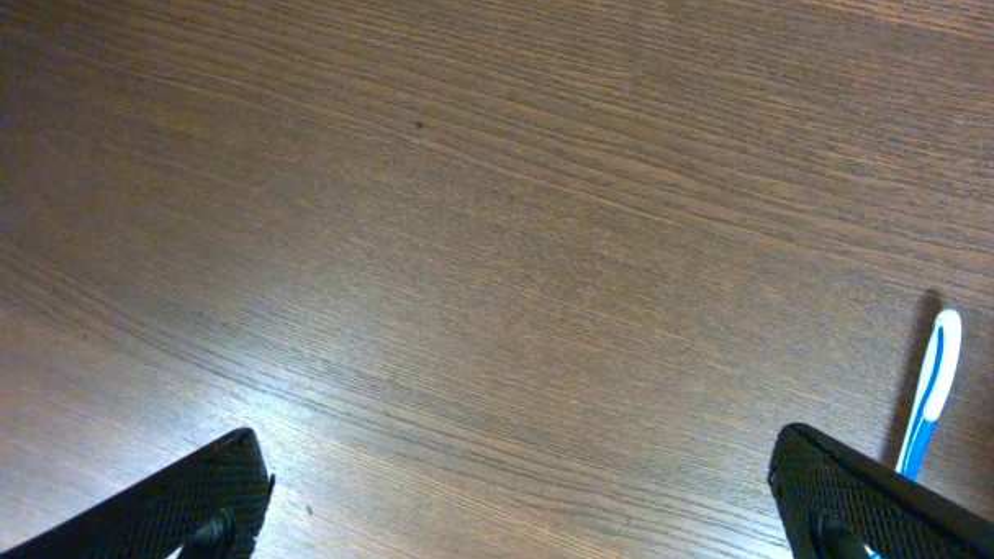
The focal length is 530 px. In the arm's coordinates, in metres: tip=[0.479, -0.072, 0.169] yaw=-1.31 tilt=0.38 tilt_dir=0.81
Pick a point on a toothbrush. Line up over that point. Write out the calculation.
Toothbrush: at (944, 345)
Where the gripper would land: (596, 288)
Error right in the image ≈ 0.152 m
Error up in the image ≈ -0.016 m
Image right, in the arm's axes = (cos(yaw), sin(yaw)) = (cos(-1.31), sin(-1.31)) = (0.258, -0.966)
Image up, in the arm's axes = (-sin(yaw), cos(yaw)) = (0.966, 0.258)
Move = error right × image right + error up × image up = 0.152 × (0.258, -0.966) + (-0.016) × (0.966, 0.258) = (0.024, -0.151) m
New position = tip + move = (0.479, -0.072) + (0.024, -0.151) = (0.503, -0.223) m
Length of the move = √(0.024² + (-0.151)²) = 0.153 m
Lined up already (within 0.02 m)? 0.153 ≥ 0.02, so no
